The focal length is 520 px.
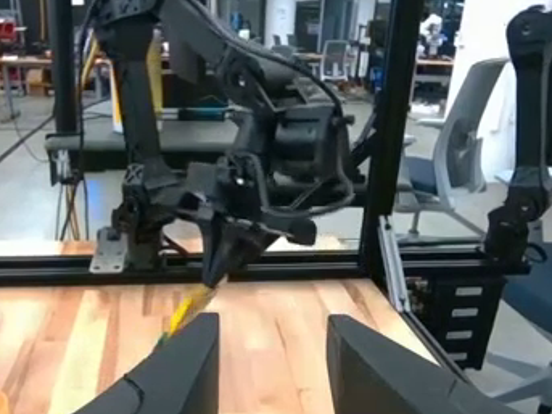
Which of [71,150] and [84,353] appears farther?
[71,150]

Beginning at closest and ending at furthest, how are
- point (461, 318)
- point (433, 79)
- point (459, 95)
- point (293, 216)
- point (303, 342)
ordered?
point (293, 216) < point (303, 342) < point (461, 318) < point (459, 95) < point (433, 79)

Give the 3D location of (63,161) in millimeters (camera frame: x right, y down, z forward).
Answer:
(-452, -96, 1075)

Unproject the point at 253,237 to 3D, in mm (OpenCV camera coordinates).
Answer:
(-27, 34, 573)

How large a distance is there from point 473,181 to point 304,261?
2.055 m

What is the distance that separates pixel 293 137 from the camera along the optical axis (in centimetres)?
56.1

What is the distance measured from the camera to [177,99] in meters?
1.265

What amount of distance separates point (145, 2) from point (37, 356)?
1.471 ft

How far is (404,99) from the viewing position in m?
0.736

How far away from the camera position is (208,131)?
1.178 m

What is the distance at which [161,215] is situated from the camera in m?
0.745

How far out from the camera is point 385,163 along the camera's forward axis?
77.5 centimetres

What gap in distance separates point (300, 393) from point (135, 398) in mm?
527

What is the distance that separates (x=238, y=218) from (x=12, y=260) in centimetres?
44.0

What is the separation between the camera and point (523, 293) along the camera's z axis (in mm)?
1428

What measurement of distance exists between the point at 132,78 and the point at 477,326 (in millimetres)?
686

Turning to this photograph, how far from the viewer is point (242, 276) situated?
0.808 meters

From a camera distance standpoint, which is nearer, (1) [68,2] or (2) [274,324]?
(2) [274,324]

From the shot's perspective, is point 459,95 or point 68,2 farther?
point 459,95

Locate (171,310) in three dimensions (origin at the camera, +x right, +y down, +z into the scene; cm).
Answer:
(-14.6, 14.3, 70.5)

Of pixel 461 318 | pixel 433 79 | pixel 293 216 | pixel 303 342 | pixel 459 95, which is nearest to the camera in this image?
pixel 293 216

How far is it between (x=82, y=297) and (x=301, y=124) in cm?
40.5

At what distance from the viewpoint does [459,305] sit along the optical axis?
0.885 meters
